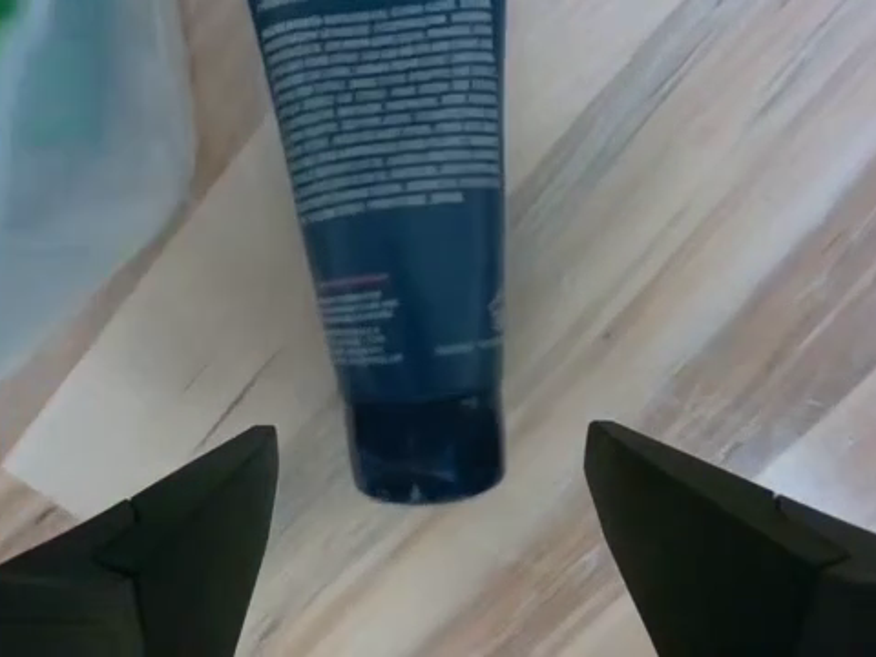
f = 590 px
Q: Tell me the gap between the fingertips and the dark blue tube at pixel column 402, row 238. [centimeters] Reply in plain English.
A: From the end effector fingertips to the dark blue tube at pixel column 402, row 238 it is 4cm.
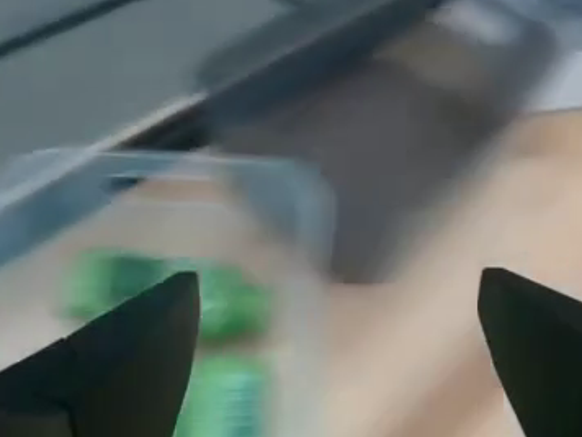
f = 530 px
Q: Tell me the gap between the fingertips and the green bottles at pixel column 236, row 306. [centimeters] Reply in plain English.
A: From the end effector fingertips to the green bottles at pixel column 236, row 306 it is 17cm.
